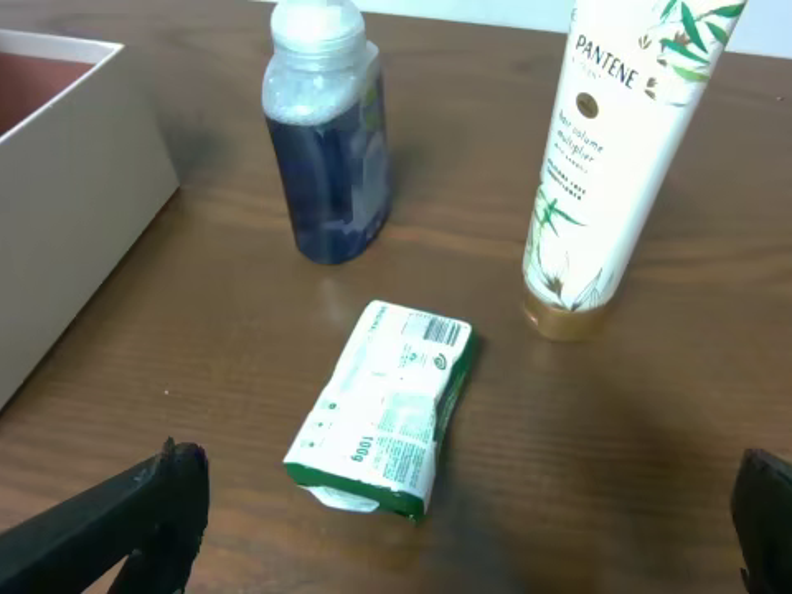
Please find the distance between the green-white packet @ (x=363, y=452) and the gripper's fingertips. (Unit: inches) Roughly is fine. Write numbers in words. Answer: Four inches
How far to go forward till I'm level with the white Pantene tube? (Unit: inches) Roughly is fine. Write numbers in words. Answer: Four inches
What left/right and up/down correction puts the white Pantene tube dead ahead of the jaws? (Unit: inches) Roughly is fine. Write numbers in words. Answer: Right: two inches and up: three inches
